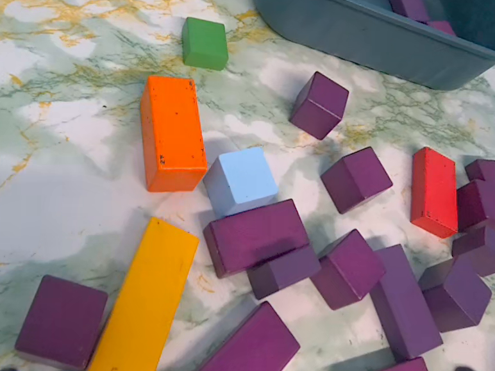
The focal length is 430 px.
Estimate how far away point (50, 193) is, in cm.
23.4
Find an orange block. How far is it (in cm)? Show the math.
Position in the image: (174, 147)
Edge pixels: (168, 77), (178, 191)
Apparent span = sqrt((178 - 168)**2 + (191 - 77)**2) = 114 px
Real span ~ 6.4 cm
Distance = focal length * real span / apparent span = 430 * 6.4 / 114 = 24.1 cm
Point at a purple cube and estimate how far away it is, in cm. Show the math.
Position in the image: (62, 325)
Edge pixels: (27, 313), (99, 335)
Apparent span = sqrt((99 - 27)**2 + (335 - 313)**2) = 75 px
Real span ~ 3.1 cm
Distance = focal length * real span / apparent span = 430 * 3.1 / 75 = 17.8 cm
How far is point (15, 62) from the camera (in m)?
0.26
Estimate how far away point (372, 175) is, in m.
0.29
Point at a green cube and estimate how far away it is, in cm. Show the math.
Position in the image: (203, 37)
Edge pixels: (205, 20), (205, 68)
Apparent span = 68 - 20 = 48 px
Real span ~ 3.4 cm
Distance = focal length * real span / apparent span = 430 * 3.4 / 48 = 30.5 cm
